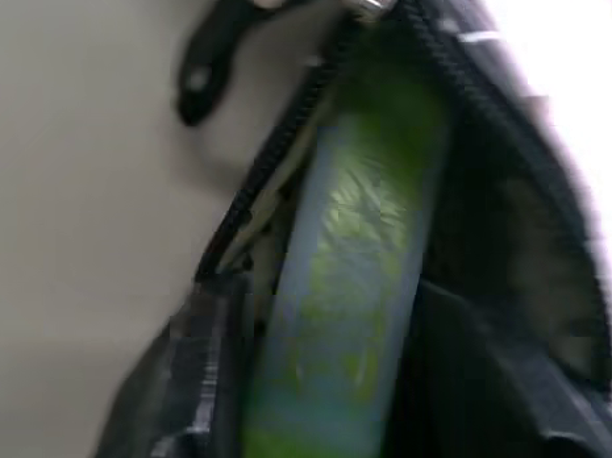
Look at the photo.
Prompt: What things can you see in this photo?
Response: An open dark zippered pouch with a long item inside, on a pale surface, and a black piece with a hole in it near the top.

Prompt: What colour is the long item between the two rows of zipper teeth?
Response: It is mostly green, with a paler, whitish section.

Prompt: Camera-to-point at (x=342, y=312) range?
Response: roughly 8.5 cm

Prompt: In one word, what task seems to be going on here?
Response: Packing

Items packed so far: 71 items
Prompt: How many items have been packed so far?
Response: So far, 71 items have been packed.

Prompt: Depth reading at the spot at pixel (x=432, y=157)?
Response: roughly 9.1 cm

Prompt: What's the distance to the spot at pixel (x=371, y=275) from the camera position?
Response: roughly 8.6 cm

Prompt: Is the spot at pixel (x=207, y=399) nearer to the point the photo was taken from than the spot at pixel (x=427, y=183)?
Response: yes

